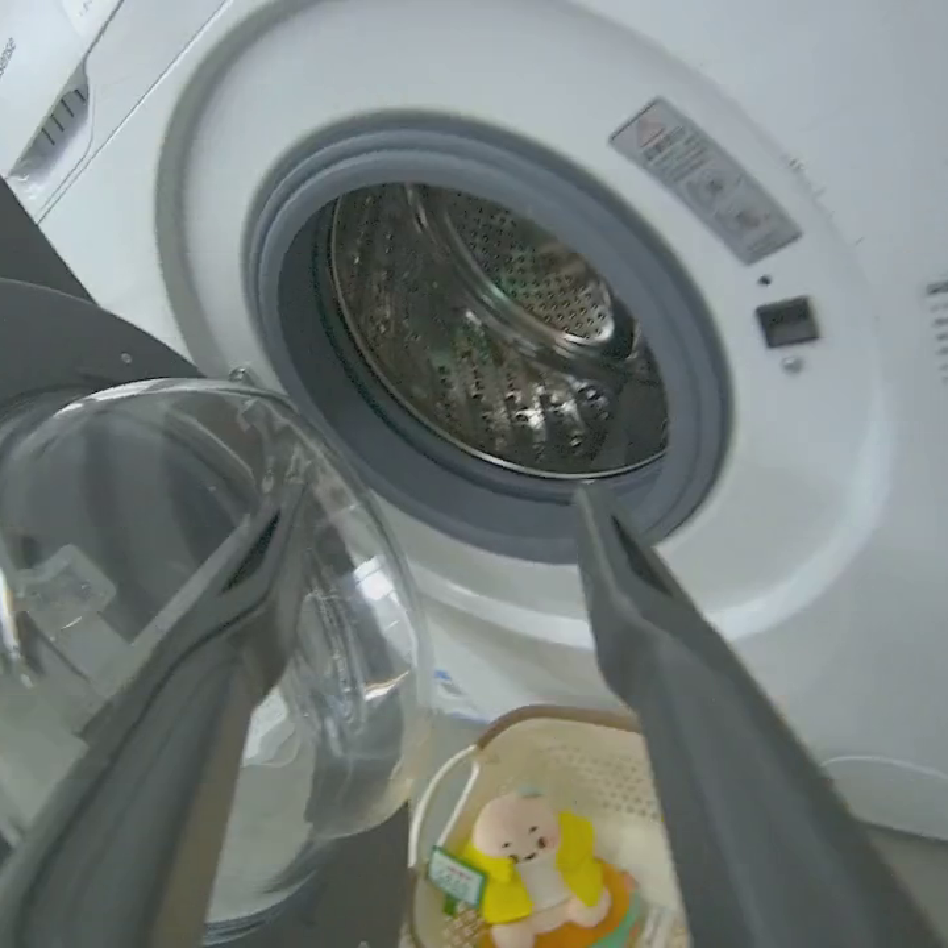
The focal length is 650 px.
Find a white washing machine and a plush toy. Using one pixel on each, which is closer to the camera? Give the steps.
White washing machine: at (631, 245), depth: about 29.1 cm
Plush toy: at (531, 838), depth: about 52.6 cm
Compare the depths: 29.1 < 52.6
Closer to the camera: white washing machine
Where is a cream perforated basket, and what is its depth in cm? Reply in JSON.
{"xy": [566, 752], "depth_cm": 61.0}
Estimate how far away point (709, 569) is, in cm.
41.0
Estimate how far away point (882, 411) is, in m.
0.276
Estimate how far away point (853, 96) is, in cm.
20.0
